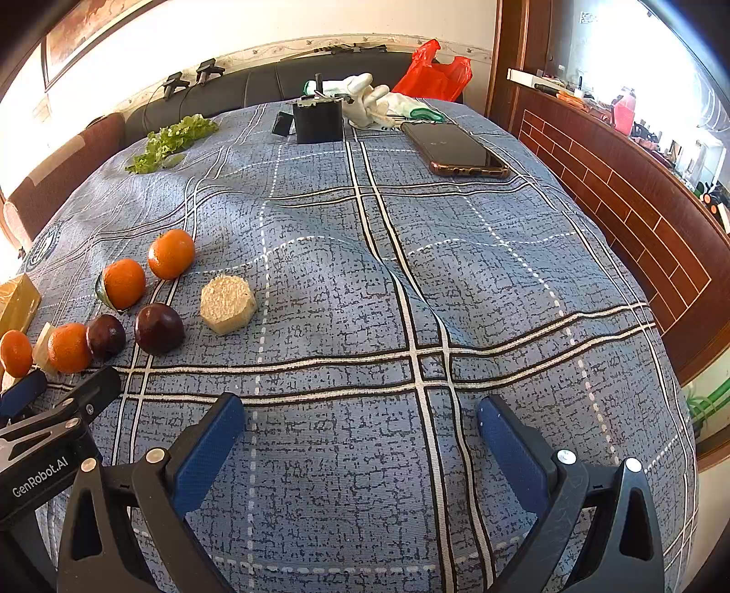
In this photo, does the dark smartphone at 456,151 lie less than 400 millimeters from the point the shot was taken from? (yes/no)

yes

Tell me the distance from the viewpoint to the surface at 172,300. Answer in millimetres. A rough figure will do. Reply in plain English.

About 149 millimeters.

camera to the surface at 171,128 distance pls
Answer in millimetres. A rough figure will do. Reply in plain English.

327 millimeters, roughly.

For the surface at 453,154 and the surface at 276,324, how much farther from the camera is the first? Answer in millimetres. A rough figure will do. Reply in plain English.

Around 89 millimeters, I think.

How far back from the lens is the surface at 205,260? Answer in millimetres. A rough figure will do. Reply in plain English.

It's about 169 millimeters away.

Going by depth from the camera, is the surface at 417,215 the nearer one relative to the surface at 503,441? (yes/no)

no

